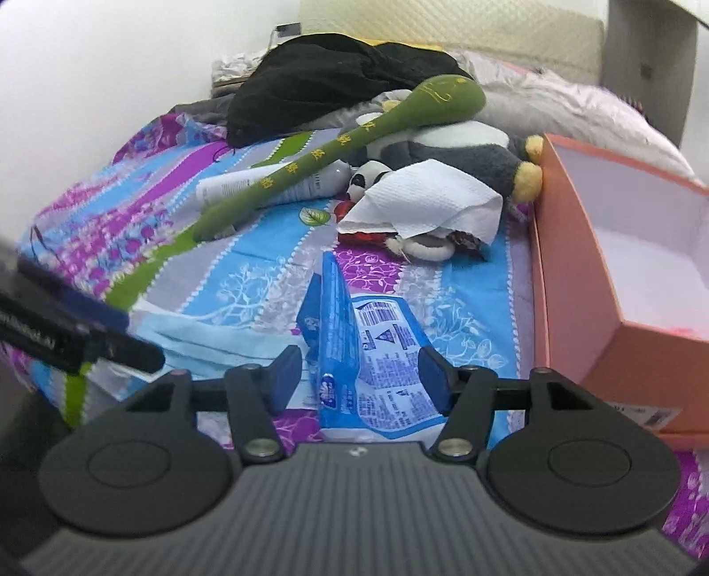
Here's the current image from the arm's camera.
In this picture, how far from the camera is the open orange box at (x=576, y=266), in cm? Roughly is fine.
About 19 cm from the camera.
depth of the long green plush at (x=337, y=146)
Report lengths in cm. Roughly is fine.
39 cm, roughly.
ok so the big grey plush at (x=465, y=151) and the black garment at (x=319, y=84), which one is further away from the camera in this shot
It's the black garment.
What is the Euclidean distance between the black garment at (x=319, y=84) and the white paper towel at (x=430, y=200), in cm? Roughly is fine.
Straight line: 43 cm.
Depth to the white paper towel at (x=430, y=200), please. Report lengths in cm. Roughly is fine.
It's roughly 33 cm from the lens.
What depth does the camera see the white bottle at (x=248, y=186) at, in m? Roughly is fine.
About 0.40 m from the camera.
